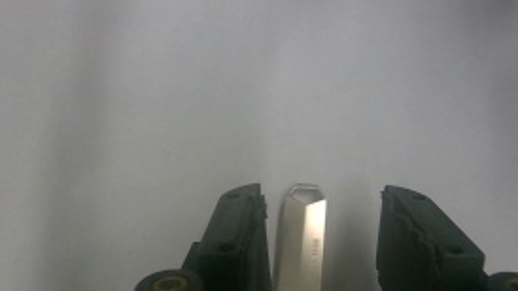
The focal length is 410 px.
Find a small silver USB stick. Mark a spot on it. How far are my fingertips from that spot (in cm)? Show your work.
Where the fingertips would meet: at (318, 233), depth ≈ 11.4 cm
Small silver USB stick: at (299, 254), depth ≈ 11.8 cm
Forward = object depth - fingertip depth = 11.8 - 11.4 = 0.4 cm
Right of the fingertips ≈ -0.5 cm
Down from the fingertips ≈ 0.6 cm
Distance = √(forward² + right² + down²) = √(0.4² + (-0.5)² + 0.6²) = 0.9 cm
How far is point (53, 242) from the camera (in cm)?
12.1
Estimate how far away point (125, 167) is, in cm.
12.6
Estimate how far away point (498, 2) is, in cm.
13.4
